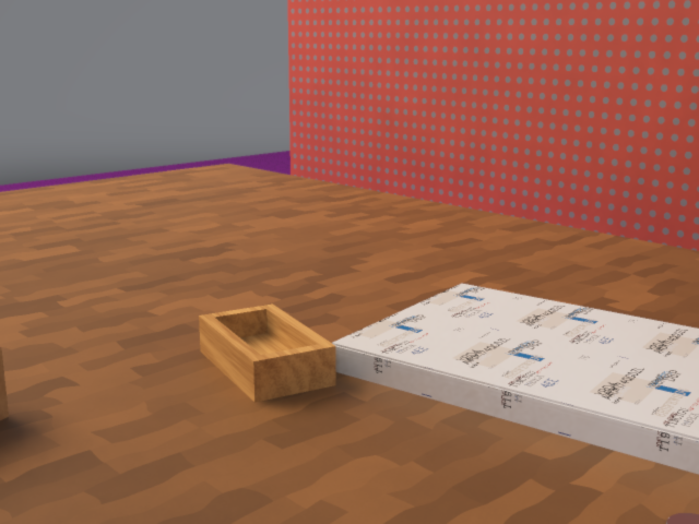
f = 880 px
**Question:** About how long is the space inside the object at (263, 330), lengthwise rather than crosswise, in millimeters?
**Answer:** 63 mm

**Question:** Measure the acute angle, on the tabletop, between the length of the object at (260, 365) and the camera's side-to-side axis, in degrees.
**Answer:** 62°

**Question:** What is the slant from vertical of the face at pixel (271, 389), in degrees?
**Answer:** 0°

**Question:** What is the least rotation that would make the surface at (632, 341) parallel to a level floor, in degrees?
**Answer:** 0°

